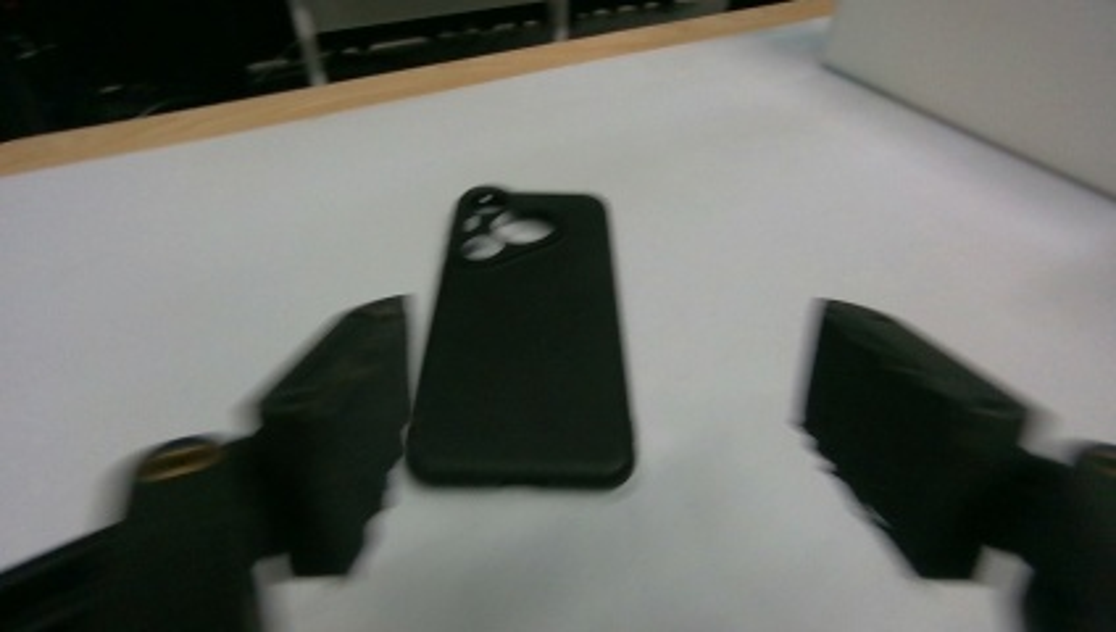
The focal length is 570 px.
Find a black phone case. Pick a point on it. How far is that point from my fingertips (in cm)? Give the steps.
Where the fingertips would meet: at (606, 354), depth ≈ 11.4 cm
Black phone case: at (522, 422), depth ≈ 19.5 cm
Forward = object depth - fingertip depth = 19.5 - 11.4 = 8.1 cm
Right of the fingertips ≈ -2.2 cm
Down from the fingertips ≈ 2.9 cm
Straight-line distance = √(forward² + right² + down²) = √(8.1² + (-2.2)² + 2.9²) = 8.9 cm
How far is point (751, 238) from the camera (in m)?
0.289
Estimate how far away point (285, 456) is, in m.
0.066
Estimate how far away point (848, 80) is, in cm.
43.4
